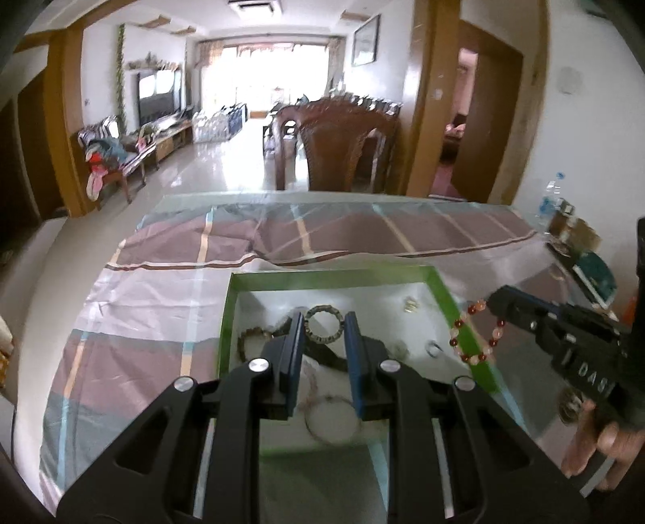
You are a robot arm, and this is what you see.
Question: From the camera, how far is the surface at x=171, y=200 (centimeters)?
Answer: Approximately 56.0 centimeters

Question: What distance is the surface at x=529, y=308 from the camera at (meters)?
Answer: Approximately 0.114 meters

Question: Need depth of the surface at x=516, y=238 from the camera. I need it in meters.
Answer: Approximately 0.563 meters

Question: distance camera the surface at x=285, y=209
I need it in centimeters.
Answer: Approximately 55.6 centimeters

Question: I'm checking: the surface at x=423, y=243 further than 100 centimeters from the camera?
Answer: No

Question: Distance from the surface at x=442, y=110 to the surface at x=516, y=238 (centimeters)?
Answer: Approximately 172.8 centimeters

